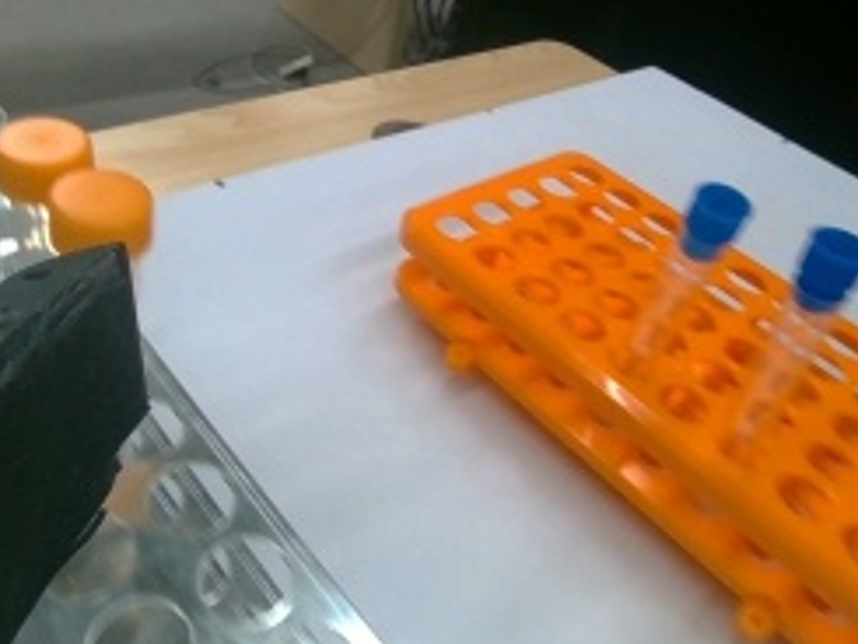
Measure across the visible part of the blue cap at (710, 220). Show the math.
True size ≈ 2.0 cm
Opposite edges: (691, 252), (730, 190)
Size in pixels = √((730 − 691)² + (252 − 190)²) = 73 px
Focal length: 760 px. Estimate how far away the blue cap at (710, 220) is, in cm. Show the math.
Distance = focal length × true size / size in pixels = 760 × 2.0 / 73 = 20.8 cm
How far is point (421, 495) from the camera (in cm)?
26.8
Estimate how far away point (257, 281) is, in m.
0.34
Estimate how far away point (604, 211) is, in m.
0.35
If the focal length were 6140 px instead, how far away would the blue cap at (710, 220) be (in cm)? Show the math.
Distance = focal length × true size / size in pixels = 6140 × 2.0 / 73 = 168.2 cm
